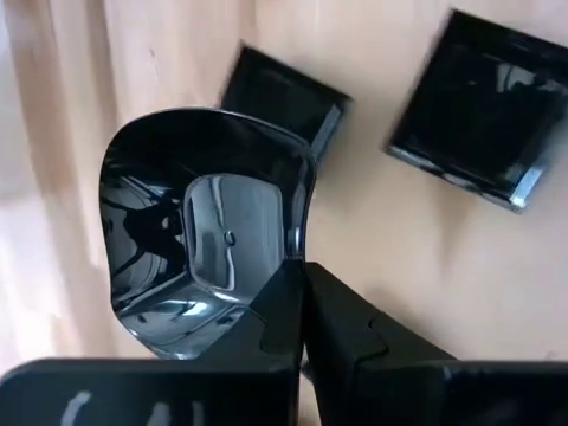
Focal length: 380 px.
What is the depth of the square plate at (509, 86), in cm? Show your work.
Physical size ≈ 6.2 cm
Opposite edges: (425, 70), (564, 139)
Size in pixels = √((564 − 425)² + (139 − 70)²) = 155 px
Distance from the camera = focal length × physical size / size in pixels = 380 × 6.2 / 155 = 15.2 cm
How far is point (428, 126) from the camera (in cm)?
16.8
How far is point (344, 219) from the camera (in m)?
0.206
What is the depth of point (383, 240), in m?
0.201
